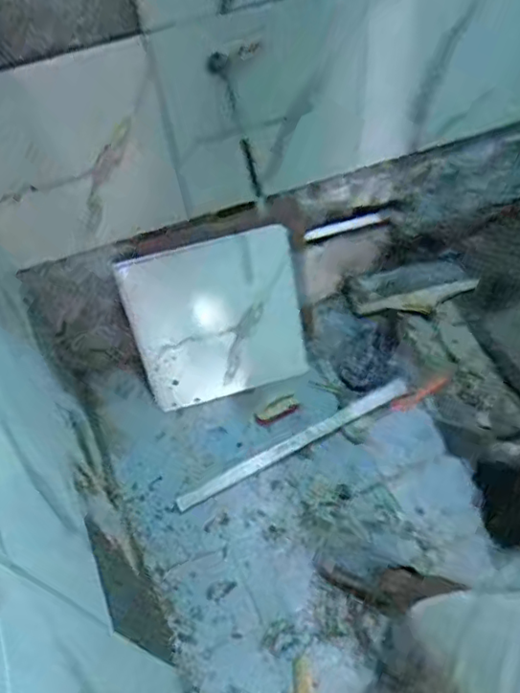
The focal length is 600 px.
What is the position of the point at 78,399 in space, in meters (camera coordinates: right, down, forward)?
(-0.439, 0.131, 1.461)

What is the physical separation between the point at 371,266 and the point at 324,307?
216 mm

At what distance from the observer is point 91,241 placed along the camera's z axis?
135.9 centimetres

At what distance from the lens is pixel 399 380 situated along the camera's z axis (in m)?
1.568

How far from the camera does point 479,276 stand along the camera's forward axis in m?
1.781

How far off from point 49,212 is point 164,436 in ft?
1.953

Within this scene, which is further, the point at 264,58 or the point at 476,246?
the point at 476,246

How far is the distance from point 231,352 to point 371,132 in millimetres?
612

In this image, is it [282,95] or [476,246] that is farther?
[476,246]

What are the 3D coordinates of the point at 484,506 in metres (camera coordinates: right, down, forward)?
(0.533, 0.382, 1.388)

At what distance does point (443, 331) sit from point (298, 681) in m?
0.999

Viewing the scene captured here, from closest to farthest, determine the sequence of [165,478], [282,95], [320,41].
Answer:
[320,41] < [282,95] < [165,478]

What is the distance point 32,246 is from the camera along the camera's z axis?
1.309 metres

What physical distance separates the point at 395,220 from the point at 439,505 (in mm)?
761

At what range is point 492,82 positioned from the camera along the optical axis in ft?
3.819

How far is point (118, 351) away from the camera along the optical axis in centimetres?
149.1

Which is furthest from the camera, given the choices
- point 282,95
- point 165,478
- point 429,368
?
point 429,368

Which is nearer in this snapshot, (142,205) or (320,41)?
(320,41)

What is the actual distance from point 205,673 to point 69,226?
0.970 metres

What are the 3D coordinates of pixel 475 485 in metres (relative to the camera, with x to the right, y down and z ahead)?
(0.519, 0.336, 1.411)

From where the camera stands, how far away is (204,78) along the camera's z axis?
1252mm

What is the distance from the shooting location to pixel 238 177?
1344 millimetres

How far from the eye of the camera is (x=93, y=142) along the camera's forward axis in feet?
4.109
